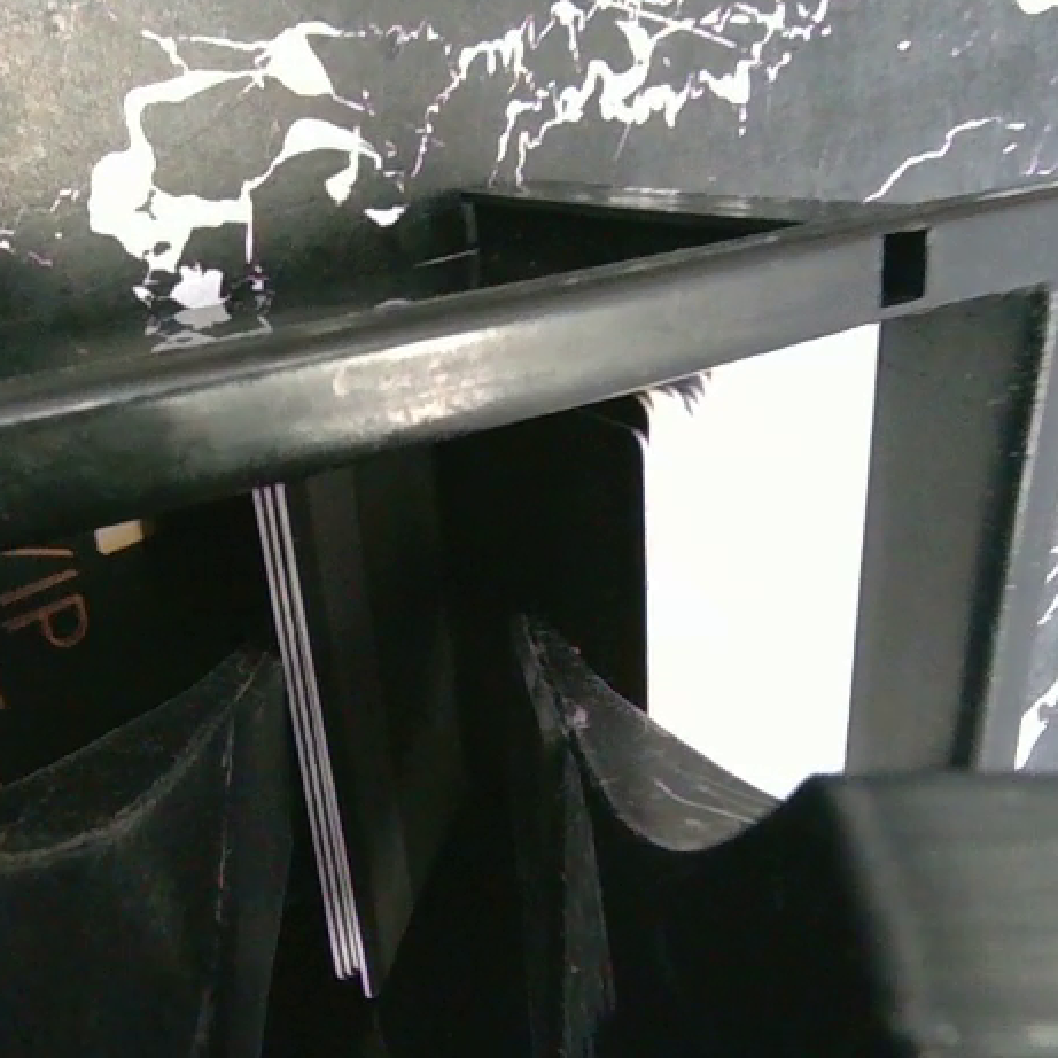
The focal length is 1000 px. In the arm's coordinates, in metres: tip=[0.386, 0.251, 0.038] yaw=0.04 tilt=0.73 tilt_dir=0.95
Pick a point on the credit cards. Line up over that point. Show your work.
Credit cards: at (313, 740)
Where the gripper would land: (341, 586)
Error right in the picture ≈ -0.018 m
Error up in the picture ≈ -0.008 m
Picture right, in the arm's axes = (cos(yaw), sin(yaw)) = (cos(0.04), sin(0.04)) = (0.999, 0.040)
Picture up, in the arm's axes = (-sin(yaw), cos(yaw)) = (-0.040, 0.999)
Move = error right × picture right + error up × picture up = -0.018 × (0.999, 0.040) + (-0.008) × (-0.040, 0.999) = (-0.018, -0.009) m
New position = tip + move = (0.386, 0.251) + (-0.018, -0.009) = (0.368, 0.242) m
Distance to move = √((-0.018)² + (-0.009)²) = 0.02012 m
Lined up already (within 0.02 m)? 0.02012 ≥ 0.02, so no
